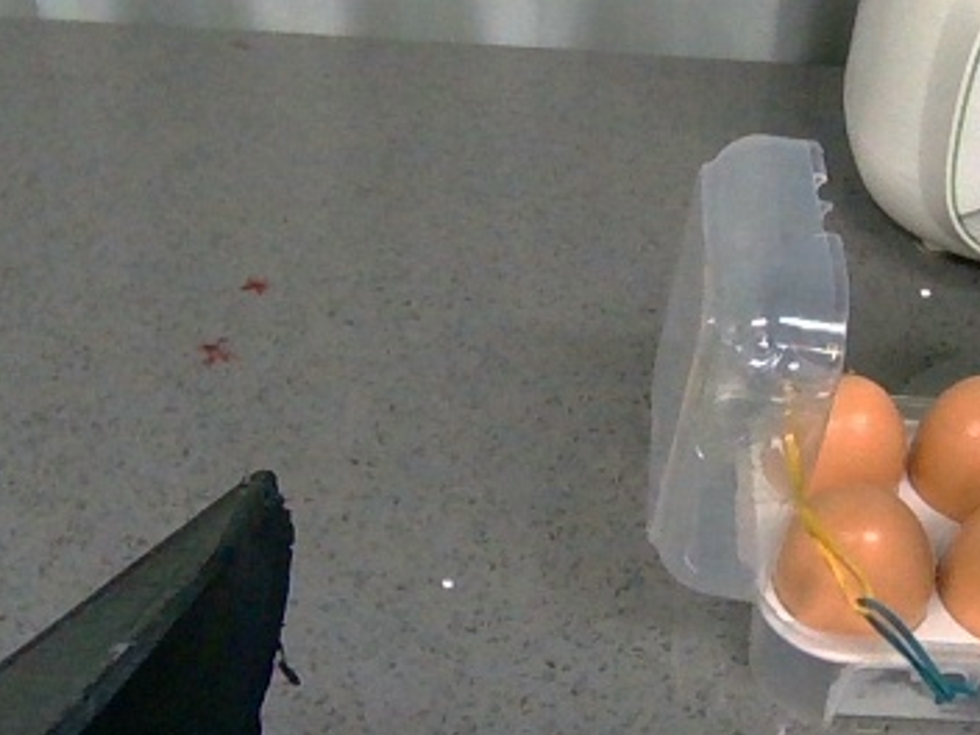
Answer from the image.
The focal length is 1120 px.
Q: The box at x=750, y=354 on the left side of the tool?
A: no
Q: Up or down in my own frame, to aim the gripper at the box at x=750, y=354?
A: down
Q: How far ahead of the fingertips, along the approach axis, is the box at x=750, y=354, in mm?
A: 124 millimeters
